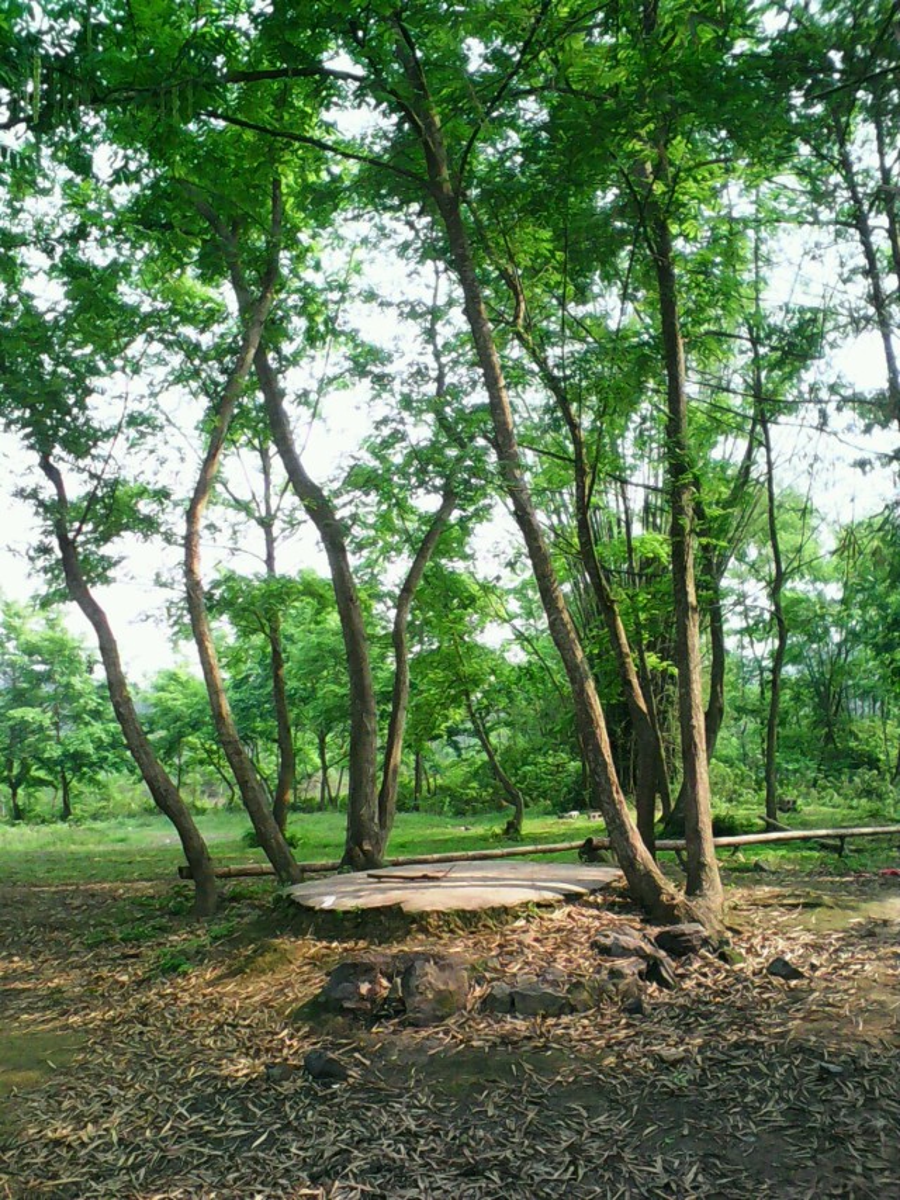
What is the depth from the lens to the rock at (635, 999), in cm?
486.7
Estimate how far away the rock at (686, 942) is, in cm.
560.2
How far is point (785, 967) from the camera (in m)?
5.191
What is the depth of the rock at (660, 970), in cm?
517.6
